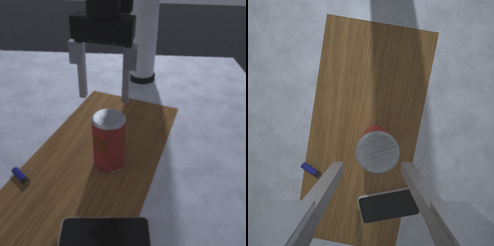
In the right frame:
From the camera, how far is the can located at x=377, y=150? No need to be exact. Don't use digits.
seven inches
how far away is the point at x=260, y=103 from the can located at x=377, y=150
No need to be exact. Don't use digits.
thirteen inches
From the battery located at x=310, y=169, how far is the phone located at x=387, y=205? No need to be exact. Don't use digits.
eight inches
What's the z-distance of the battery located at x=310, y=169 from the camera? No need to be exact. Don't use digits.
twelve inches
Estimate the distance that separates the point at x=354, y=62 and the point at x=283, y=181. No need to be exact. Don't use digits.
fourteen inches
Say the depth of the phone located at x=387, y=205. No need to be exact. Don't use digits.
twelve inches
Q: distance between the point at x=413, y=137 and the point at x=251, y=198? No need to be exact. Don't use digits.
eighteen inches
